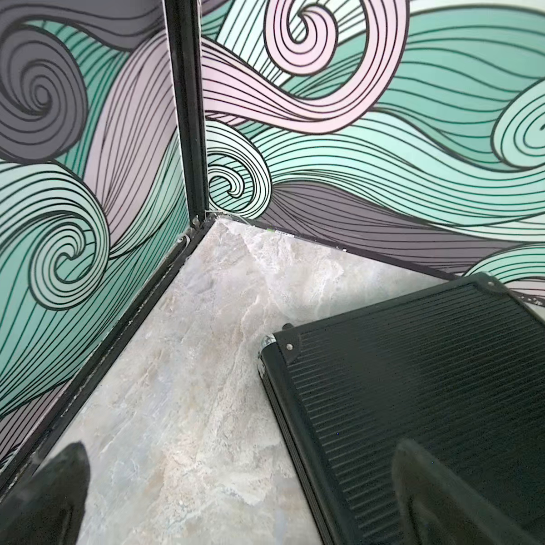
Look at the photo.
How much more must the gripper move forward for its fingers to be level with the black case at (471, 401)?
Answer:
About 128 mm along the axis.
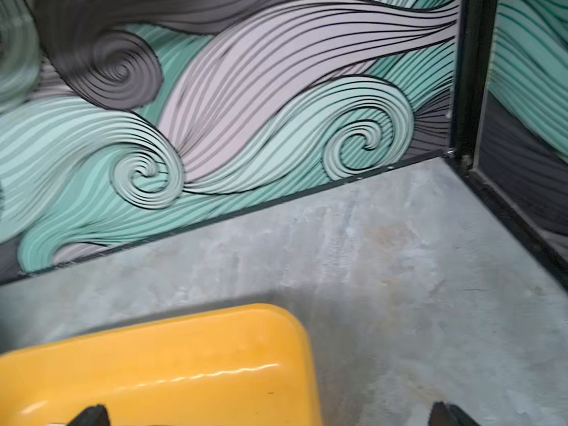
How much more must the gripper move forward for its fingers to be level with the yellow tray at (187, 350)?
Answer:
About 197 mm along the axis.
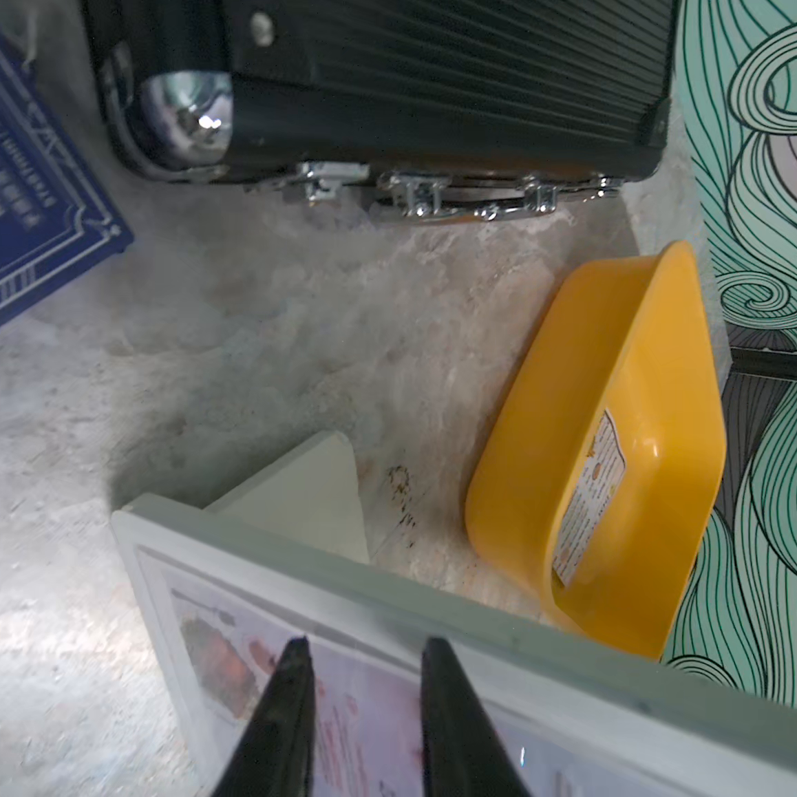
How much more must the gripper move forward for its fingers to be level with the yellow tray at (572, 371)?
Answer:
About 197 mm along the axis.
